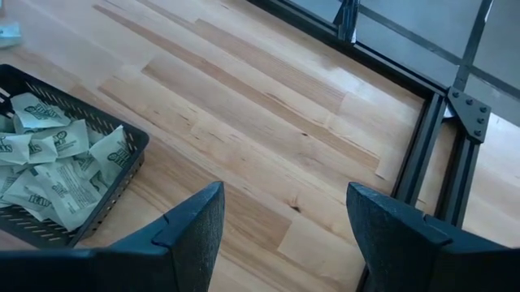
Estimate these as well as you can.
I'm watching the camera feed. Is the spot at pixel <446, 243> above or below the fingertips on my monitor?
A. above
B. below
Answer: B
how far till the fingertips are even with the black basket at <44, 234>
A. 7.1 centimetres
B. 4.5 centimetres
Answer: A
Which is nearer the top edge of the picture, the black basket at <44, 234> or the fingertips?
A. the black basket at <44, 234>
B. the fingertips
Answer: B
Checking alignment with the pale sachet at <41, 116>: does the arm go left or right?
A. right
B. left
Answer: B
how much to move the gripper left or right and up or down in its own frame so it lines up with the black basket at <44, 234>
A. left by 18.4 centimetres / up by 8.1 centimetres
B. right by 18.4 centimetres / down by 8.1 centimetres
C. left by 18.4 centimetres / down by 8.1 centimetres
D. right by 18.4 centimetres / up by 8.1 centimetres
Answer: C
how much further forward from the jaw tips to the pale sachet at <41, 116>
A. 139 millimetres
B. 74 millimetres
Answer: A
